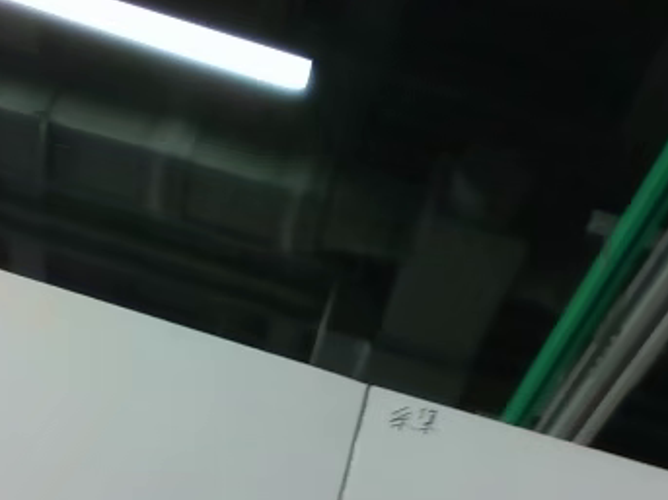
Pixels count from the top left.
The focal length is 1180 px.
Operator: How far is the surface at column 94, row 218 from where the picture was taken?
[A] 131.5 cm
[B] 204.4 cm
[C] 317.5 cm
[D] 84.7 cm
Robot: C
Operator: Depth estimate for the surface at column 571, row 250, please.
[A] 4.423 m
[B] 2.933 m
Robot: B
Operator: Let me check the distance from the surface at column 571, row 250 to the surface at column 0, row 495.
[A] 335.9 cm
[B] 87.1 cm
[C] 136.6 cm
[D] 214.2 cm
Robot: D
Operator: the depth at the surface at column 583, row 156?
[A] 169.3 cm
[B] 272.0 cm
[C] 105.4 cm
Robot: B
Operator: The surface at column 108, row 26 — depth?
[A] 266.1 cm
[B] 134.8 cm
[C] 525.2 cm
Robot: A
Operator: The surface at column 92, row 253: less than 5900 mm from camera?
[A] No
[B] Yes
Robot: B
